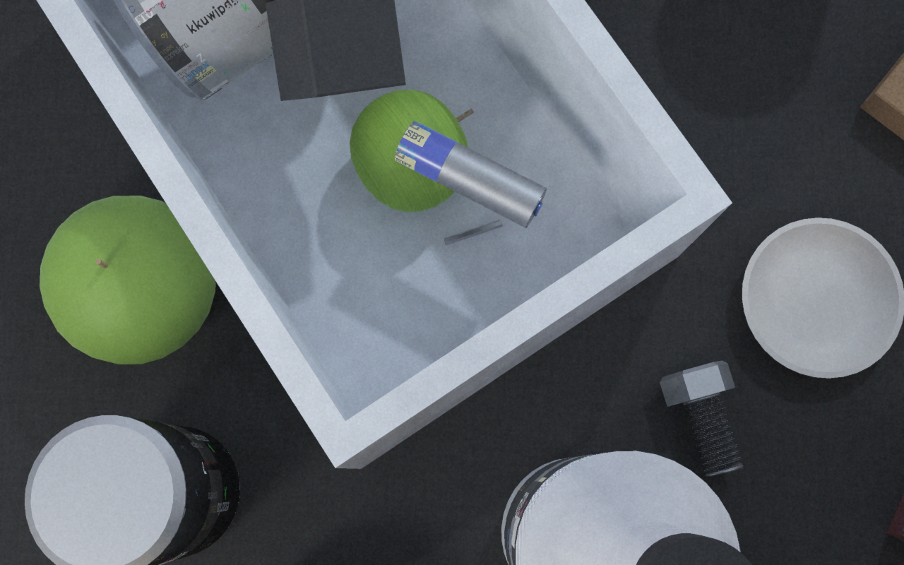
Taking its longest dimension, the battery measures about 0.071 m.
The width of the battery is 0.020 m.
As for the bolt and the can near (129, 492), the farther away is the bolt.
